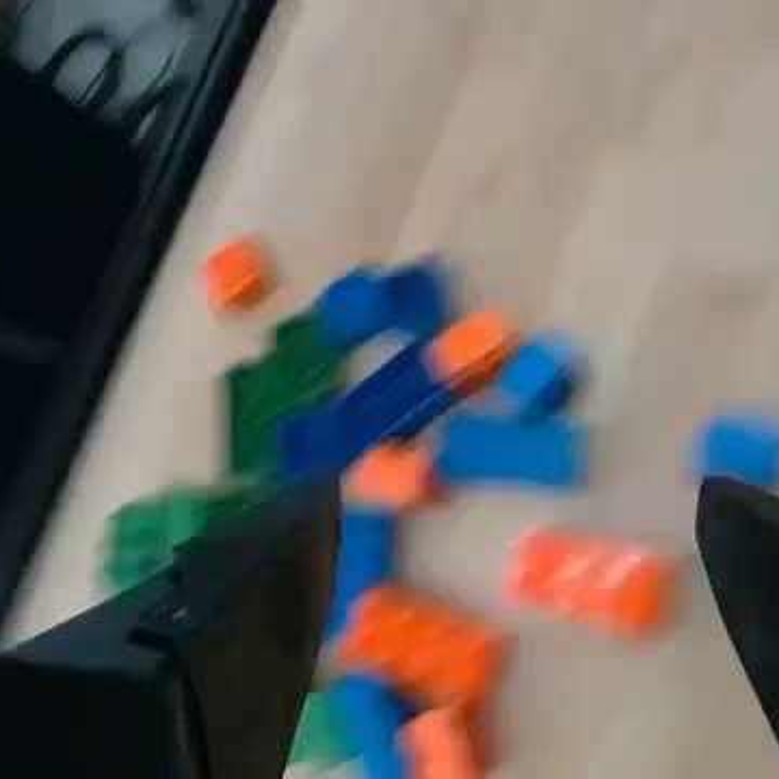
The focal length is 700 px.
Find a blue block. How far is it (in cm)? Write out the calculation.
Pixel: (505, 451)
Opposite edges: (440, 446), (585, 454)
Span in pixels = √((585 − 440)² + (454 − 446)²) = 145 px
Real span ≈ 6.7 cm
Distance from the camera = focal length × real span / span in pixels = 700 × 6.7 / 145 = 32.3 cm
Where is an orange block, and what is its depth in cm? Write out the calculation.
Pixel: (414, 641)
Opposite edges: (403, 689), (441, 604)
Span in pixels = √((441 − 403)² + (689 − 604)²) = 93 px
Real span ≈ 3.9 cm
Distance from the camera = focal length × real span / span in pixels = 700 × 3.9 / 93 = 29.4 cm
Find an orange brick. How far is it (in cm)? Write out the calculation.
Pixel: (236, 269)
Opposite edges: (224, 247), (247, 306)
Span in pixels = √((247 − 224)² + (306 − 247)²) = 63 px
Real span ≈ 3.6 cm
Distance from the camera = focal length × real span / span in pixels = 700 × 3.6 / 63 = 40.0 cm
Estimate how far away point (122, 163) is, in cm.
153.9
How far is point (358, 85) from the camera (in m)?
0.417
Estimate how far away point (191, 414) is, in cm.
41.3
